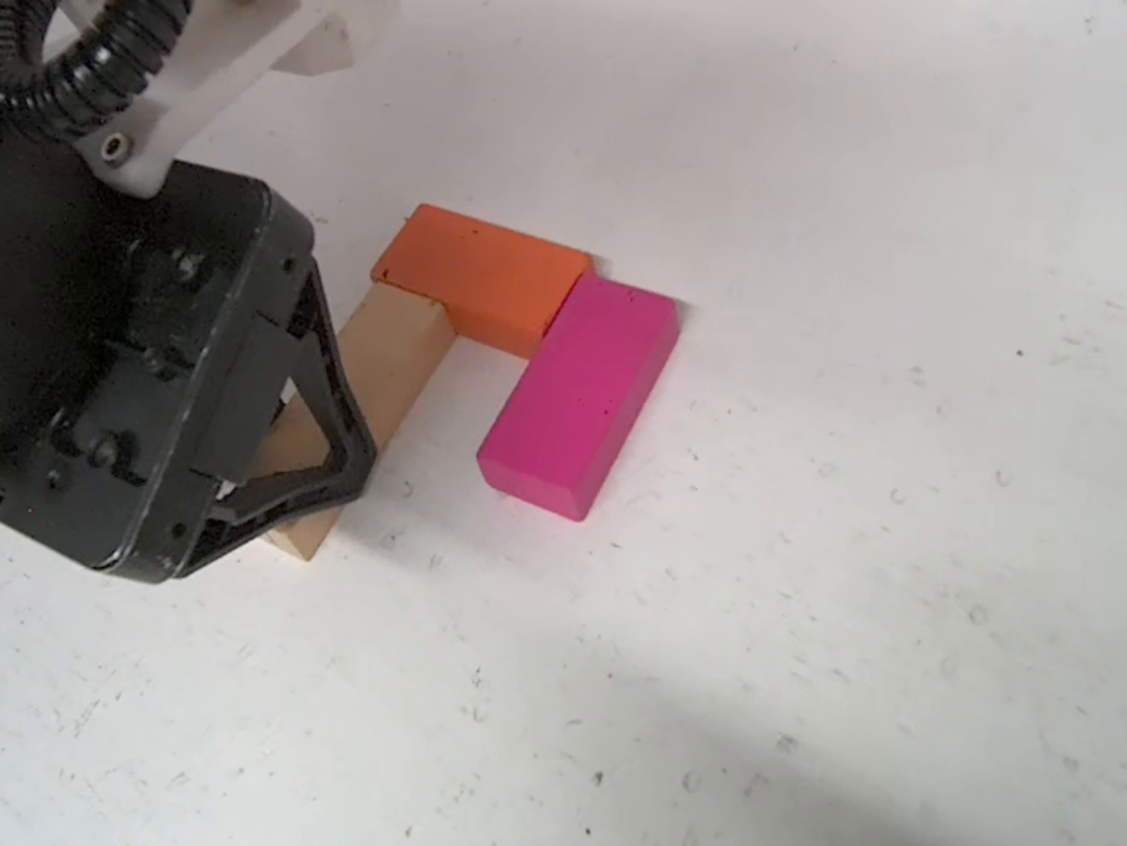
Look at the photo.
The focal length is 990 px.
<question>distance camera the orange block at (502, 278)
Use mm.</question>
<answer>The depth of the orange block at (502, 278) is 276 mm.</answer>
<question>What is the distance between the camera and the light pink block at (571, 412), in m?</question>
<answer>The z-distance from the camera to the light pink block at (571, 412) is 0.248 m.</answer>
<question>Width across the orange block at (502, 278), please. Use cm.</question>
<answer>The orange block at (502, 278) is approximately 3.2 cm in width.</answer>
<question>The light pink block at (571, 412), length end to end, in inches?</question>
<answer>Physically, the light pink block at (571, 412) is about 2.5 in in length.</answer>
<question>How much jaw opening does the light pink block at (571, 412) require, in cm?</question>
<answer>The estimated width of the light pink block at (571, 412) is 3.1 cm.</answer>
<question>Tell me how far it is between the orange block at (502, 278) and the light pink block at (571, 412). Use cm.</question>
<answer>The Euclidean distance from the orange block at (502, 278) to the light pink block at (571, 412) measures 4.9 cm.</answer>
